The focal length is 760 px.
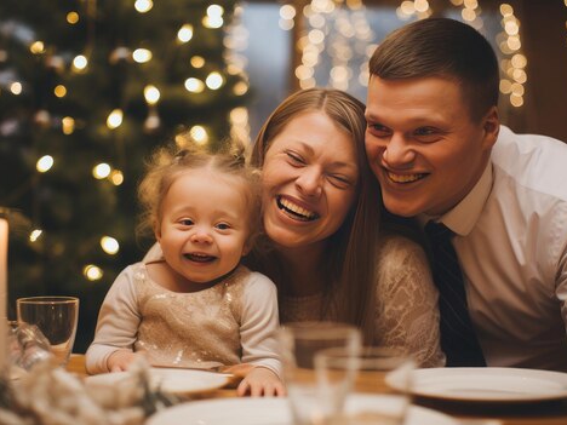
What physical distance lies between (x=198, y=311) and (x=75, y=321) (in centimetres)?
45

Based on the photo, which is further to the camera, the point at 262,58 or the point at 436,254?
the point at 262,58

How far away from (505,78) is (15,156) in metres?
3.89

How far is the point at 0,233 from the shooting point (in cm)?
104

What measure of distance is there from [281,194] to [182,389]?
861mm

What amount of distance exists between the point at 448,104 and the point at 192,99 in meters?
2.07

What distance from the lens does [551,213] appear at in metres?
2.00

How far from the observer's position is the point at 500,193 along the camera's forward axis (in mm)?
2095

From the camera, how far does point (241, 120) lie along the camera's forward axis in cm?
542

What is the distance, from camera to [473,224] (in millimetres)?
2102

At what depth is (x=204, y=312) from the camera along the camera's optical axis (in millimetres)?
1740

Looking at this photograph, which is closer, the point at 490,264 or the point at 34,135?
the point at 490,264

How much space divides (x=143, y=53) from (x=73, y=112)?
47 cm

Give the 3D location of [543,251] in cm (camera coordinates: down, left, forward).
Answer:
(10, -68, 201)

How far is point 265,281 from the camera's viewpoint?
1.80 metres

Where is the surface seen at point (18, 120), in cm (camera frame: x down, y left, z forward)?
(-48, 138, 398)

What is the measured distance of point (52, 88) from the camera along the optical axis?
3846mm

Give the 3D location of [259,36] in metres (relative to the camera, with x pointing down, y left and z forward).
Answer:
(-1.41, 0.19, 6.14)

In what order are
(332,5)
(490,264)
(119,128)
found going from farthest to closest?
(332,5) > (119,128) > (490,264)

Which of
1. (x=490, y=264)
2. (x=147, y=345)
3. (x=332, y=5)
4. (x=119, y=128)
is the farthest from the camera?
(x=332, y=5)

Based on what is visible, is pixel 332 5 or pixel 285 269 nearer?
pixel 285 269

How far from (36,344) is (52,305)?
0.07m

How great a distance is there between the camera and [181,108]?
12.7 ft
